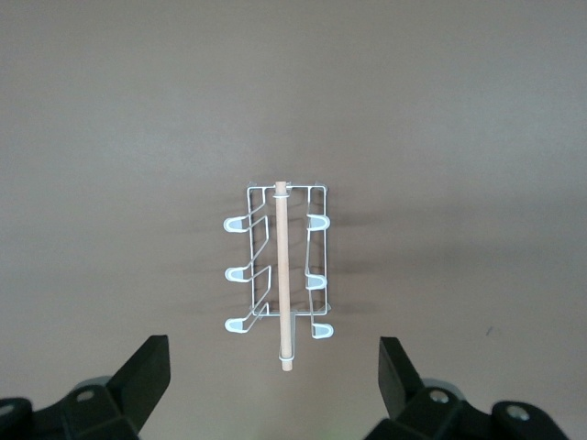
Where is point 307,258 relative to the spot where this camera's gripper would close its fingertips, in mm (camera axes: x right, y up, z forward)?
(30, 3, 455)

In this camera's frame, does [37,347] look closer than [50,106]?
No

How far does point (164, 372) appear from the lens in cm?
15.0

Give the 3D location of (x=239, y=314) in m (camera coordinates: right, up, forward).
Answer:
(-0.103, -0.166, 0.648)

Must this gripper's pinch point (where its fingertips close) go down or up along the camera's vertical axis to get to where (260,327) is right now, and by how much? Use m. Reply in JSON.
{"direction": "down", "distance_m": 0.128}

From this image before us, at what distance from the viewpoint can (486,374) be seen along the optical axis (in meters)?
0.654

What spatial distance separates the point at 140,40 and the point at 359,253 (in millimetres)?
512

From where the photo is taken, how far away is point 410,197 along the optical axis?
1.999ft

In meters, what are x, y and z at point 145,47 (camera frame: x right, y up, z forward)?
(-0.250, 0.292, 0.582)

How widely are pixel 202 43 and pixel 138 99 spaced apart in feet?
0.464

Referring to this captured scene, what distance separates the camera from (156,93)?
0.593 meters

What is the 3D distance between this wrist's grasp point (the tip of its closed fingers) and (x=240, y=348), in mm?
530

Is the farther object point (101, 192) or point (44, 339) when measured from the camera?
point (44, 339)

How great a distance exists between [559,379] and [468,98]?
0.539 m

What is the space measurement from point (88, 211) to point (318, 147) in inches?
16.54

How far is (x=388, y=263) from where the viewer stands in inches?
24.70

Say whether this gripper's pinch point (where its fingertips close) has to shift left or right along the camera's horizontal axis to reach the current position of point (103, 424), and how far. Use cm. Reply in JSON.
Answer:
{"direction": "left", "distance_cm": 3.7}

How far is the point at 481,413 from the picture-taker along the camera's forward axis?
107 millimetres

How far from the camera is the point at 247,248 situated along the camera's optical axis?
0.629 meters

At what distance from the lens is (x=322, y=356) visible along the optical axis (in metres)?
0.656

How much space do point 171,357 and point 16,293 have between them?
30.7 cm

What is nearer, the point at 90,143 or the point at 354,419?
the point at 90,143

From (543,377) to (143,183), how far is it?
2.645 feet

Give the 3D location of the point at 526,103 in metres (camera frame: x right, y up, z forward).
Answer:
(0.380, 0.200, 0.583)

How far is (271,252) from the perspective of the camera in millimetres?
628
